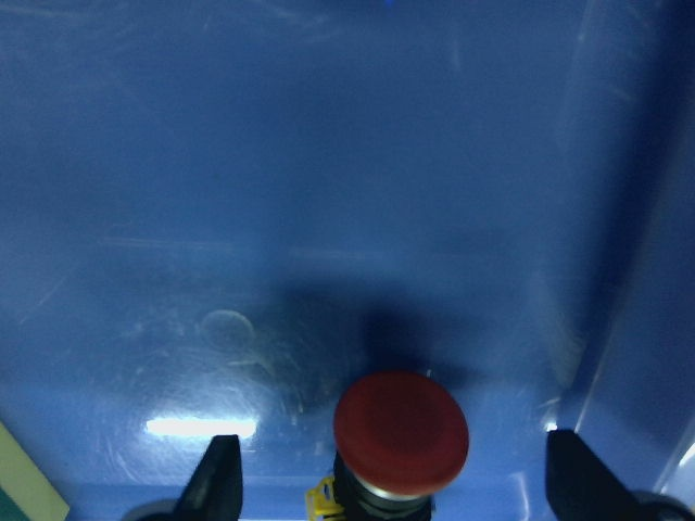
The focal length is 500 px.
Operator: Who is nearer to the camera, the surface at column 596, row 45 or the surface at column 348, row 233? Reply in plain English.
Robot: Going with the surface at column 596, row 45.
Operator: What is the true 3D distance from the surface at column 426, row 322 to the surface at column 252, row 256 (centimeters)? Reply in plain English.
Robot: Around 5 centimeters.
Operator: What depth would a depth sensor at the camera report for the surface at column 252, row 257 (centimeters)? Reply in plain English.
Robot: That's 13 centimeters.
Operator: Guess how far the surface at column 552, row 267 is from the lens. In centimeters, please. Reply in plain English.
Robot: 13 centimeters from the camera.
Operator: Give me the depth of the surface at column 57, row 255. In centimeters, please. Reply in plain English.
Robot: 14 centimeters, roughly.
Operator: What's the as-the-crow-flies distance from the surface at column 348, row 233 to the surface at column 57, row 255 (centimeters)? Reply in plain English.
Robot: Approximately 8 centimeters.
